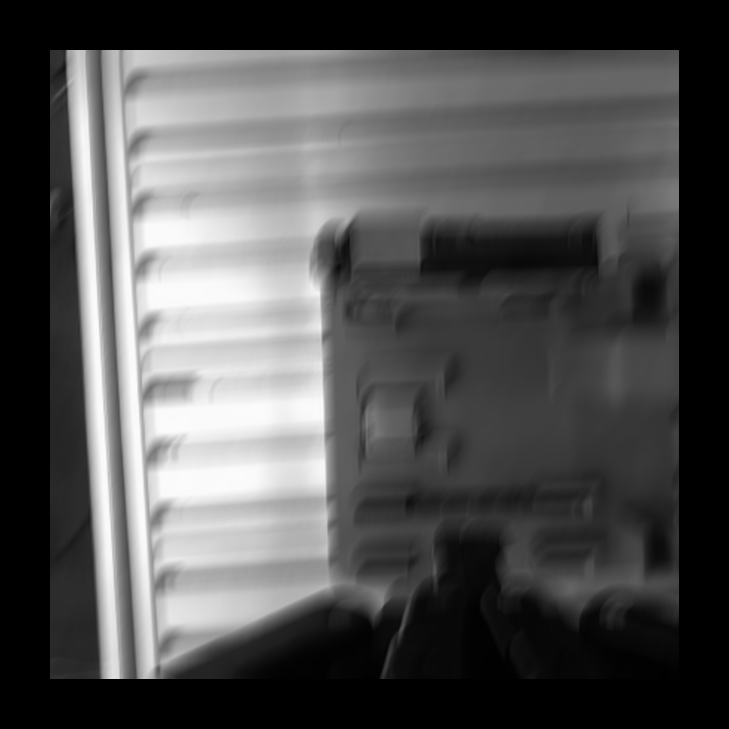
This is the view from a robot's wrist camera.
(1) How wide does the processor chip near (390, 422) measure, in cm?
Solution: 3.3 cm
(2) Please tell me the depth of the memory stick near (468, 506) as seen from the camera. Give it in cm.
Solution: 35.6 cm
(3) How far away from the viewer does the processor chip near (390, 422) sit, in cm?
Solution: 35.9 cm
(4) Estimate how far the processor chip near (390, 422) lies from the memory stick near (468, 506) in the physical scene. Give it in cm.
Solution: 6.9 cm
